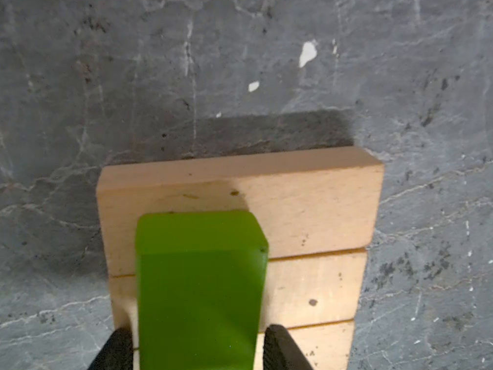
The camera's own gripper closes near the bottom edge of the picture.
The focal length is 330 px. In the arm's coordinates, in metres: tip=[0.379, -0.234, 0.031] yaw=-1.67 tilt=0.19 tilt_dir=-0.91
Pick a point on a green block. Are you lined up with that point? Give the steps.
Green block: at (197, 332)
Going straight down, the gripper lands at: (195, 352)
Offset right in the image ≈ -0.001 m
Offset up in the image ≈ 0.018 m
Image right, in the arm's axes = (cos(yaw), sin(yaw)) = (cos(-1.67), sin(-1.67)) = (-0.099, -0.995)
Image up, in the arm's axes = (-sin(yaw), cos(yaw)) = (0.995, -0.099)
Move = offset right × image right + offset up × image up = -0.001 × (-0.099, -0.995) + 0.018 × (0.995, -0.099) = (0.018, -0.001) m
Goal = tip + move = (0.379, -0.234) + (0.018, -0.001) = (0.397, -0.235) m
Length of the move = √(0.018² + (-0.001)²) = 0.018 m
Lined up (within 0.02 m)? 0.018 < 0.02, so yes
